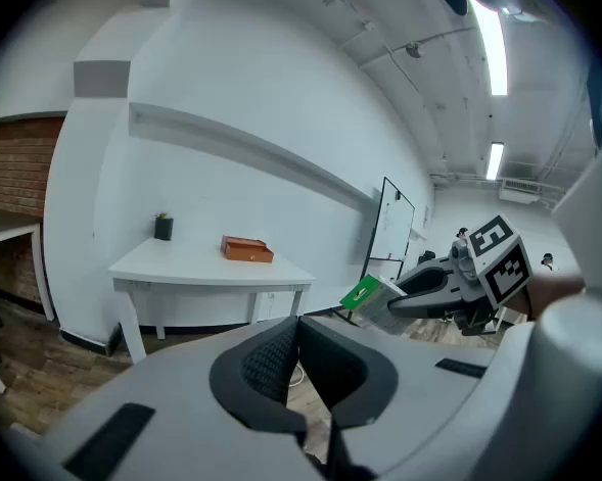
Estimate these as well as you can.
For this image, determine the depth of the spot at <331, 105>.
around 1.256m
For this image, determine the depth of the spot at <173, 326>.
around 0.909m
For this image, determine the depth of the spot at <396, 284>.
around 0.218m
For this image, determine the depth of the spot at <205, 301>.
around 1.051m
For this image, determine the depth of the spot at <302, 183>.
around 1.395m
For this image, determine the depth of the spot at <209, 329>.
around 1.086m
